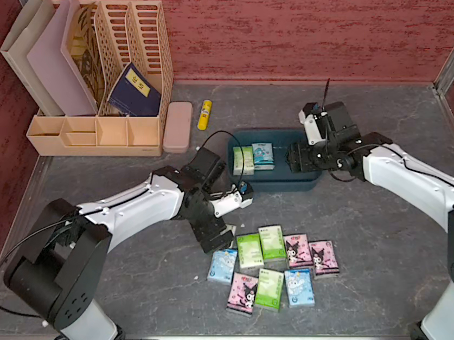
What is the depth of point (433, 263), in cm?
89.1
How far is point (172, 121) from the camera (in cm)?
111.9
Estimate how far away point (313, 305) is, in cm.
81.5
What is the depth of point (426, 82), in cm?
125.1
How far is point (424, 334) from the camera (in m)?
0.66
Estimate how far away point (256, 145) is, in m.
1.04
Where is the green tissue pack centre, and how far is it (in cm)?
(272, 238), 88.6 cm
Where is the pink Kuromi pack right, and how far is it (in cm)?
(323, 254), 86.8 cm
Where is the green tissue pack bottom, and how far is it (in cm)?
(269, 287), 82.2 cm
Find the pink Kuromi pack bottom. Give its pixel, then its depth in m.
(243, 289), 0.818 m
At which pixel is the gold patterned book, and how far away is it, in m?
(85, 50), 1.031 m
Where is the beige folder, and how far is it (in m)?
(31, 23), 0.931 m
